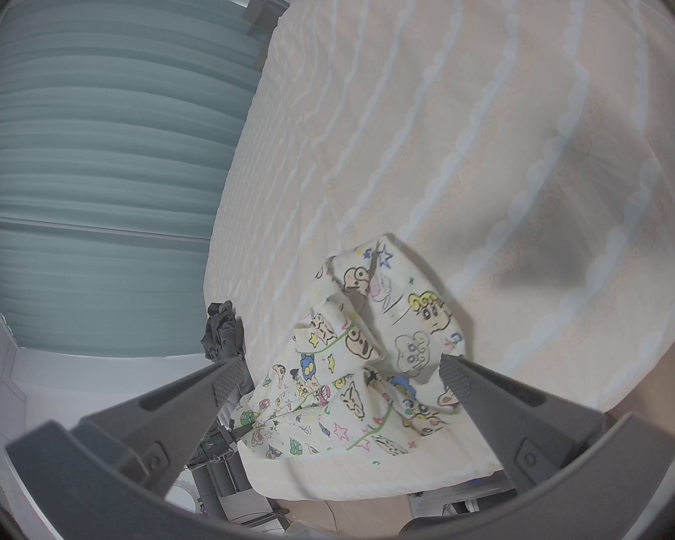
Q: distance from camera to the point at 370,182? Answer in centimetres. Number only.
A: 25.0
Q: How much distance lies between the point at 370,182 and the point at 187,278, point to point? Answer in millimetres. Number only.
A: 2036
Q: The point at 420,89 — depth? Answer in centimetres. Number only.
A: 18.1
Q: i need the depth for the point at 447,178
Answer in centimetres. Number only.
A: 17.7
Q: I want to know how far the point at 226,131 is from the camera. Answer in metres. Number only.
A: 1.145
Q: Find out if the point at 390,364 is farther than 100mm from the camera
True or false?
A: True.
